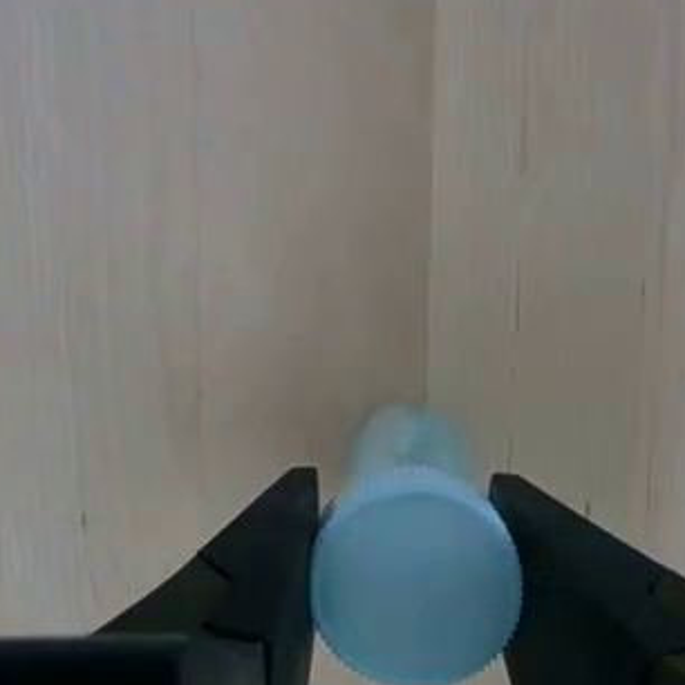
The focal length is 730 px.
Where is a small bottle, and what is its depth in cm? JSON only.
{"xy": [408, 576], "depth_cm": 8.6}
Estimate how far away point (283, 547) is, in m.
0.078
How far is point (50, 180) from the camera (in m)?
0.144
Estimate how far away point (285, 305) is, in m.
0.146
